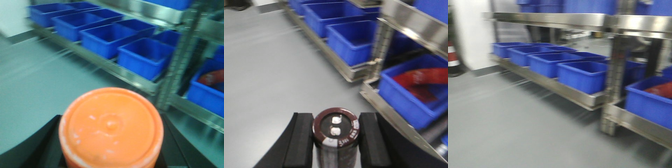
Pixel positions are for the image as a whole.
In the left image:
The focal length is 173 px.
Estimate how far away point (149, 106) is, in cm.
10.3
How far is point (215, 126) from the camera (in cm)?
113.1
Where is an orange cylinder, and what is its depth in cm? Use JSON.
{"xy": [110, 126], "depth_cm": 9.1}
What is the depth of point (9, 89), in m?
1.64
